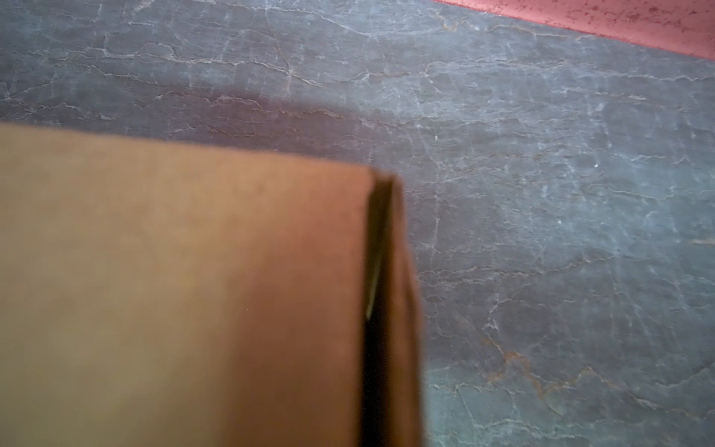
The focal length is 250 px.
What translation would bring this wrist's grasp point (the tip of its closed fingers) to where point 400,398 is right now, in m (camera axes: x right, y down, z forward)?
(0.029, 0.050, 0.054)

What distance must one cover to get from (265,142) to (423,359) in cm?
18.9

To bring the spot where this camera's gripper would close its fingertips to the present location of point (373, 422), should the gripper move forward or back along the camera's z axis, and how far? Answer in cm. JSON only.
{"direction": "back", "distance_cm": 3.3}

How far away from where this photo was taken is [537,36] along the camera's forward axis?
0.248m

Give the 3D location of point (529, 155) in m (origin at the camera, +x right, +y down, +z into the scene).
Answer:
(0.146, -0.047, 0.208)

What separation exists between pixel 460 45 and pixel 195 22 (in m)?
0.256

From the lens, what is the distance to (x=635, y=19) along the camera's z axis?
0.255m

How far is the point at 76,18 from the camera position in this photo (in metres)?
0.238

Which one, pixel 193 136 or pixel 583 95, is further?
pixel 583 95

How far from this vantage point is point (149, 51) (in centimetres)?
22.9

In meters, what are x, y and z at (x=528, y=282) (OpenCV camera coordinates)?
(0.124, 0.043, 0.177)

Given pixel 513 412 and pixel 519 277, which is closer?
pixel 513 412

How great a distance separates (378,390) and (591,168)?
24.7 centimetres

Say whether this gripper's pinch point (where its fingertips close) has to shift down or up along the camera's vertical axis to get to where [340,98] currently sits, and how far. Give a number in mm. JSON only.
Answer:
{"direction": "up", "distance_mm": 147}

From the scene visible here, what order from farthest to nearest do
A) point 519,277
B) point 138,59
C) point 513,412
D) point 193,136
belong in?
point 138,59 > point 193,136 > point 519,277 > point 513,412

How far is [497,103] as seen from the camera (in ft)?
0.731

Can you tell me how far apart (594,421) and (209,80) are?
36.4cm

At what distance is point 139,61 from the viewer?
225mm

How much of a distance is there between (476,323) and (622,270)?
11.8 cm

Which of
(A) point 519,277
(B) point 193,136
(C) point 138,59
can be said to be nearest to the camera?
(A) point 519,277

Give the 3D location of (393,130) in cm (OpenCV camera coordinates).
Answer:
(3.3, -6.8, 21.1)

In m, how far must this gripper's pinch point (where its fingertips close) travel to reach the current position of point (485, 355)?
0.115

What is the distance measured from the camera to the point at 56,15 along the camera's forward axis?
23.9 cm

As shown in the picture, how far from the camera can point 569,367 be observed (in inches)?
6.37

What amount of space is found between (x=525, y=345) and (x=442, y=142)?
0.488 ft

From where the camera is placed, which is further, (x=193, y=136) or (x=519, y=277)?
(x=193, y=136)

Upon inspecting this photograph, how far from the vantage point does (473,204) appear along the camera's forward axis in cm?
19.4
